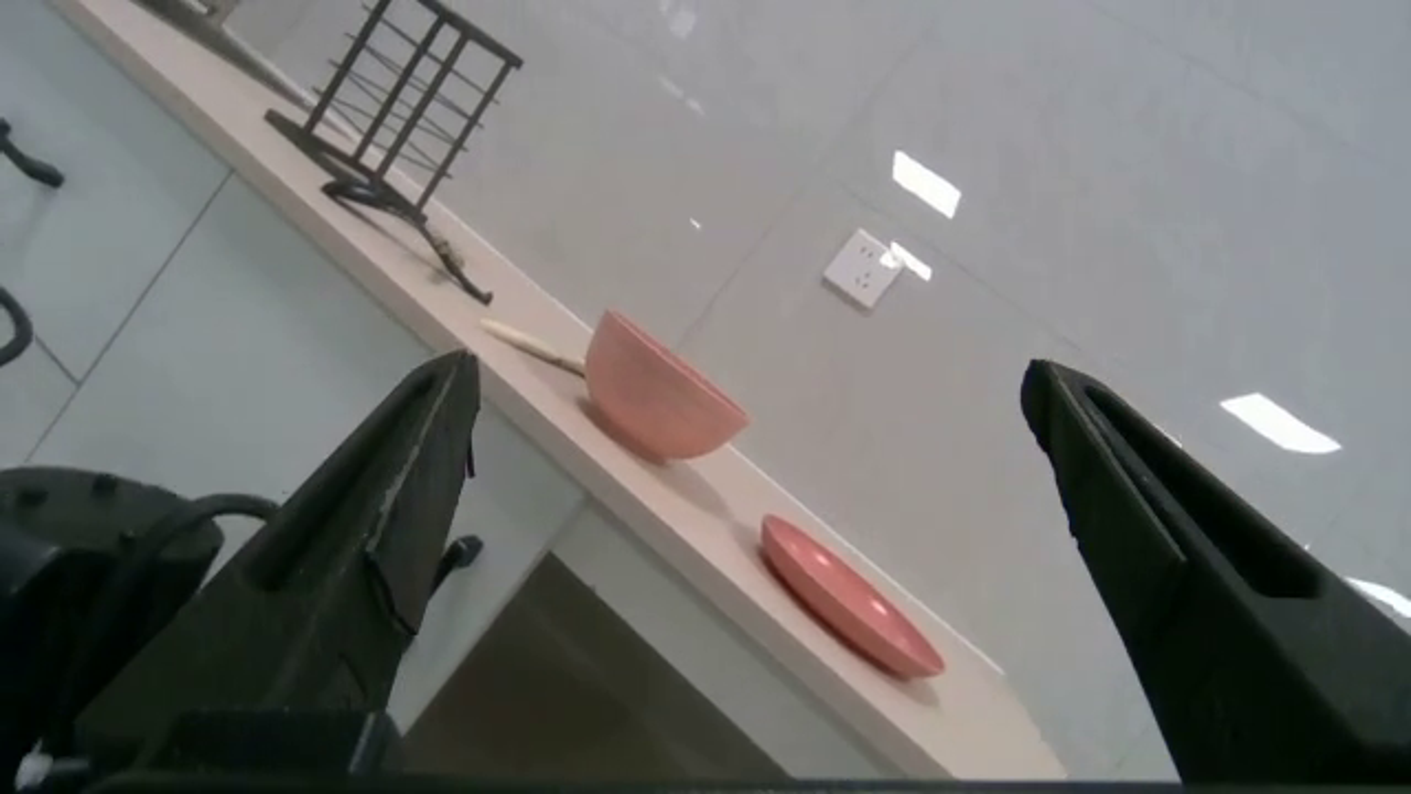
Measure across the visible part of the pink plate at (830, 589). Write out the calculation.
Real size ≈ 15.5 cm
Endpoints: (763, 529), (928, 676)
Size in the image = √((928 − 763)² + (676 − 529)²) = 221 px
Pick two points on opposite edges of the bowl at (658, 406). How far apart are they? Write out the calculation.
Real size ≈ 12.1 cm
Endpoints: (589, 351), (711, 449)
Size in the image = √((711 − 589)² + (449 − 351)²) = 156 px
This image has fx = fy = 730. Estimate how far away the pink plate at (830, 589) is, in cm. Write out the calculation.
Depth = focal length × real size / size in the image = 730 × 15.5 / 221 = 51.2 cm
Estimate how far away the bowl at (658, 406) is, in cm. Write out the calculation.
Depth = focal length × real size / size in the image = 730 × 12.1 / 156 = 56.6 cm
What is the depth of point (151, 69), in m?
0.58
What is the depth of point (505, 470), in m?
0.49
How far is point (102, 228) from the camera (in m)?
0.60
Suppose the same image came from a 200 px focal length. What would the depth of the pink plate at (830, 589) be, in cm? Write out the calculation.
Depth = focal length × real size / size in the image = 200 × 15.5 / 221 = 14.0 cm
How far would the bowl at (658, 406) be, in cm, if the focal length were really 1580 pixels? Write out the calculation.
Depth = focal length × real size / size in the image = 1580 × 12.1 / 156 = 122.6 cm
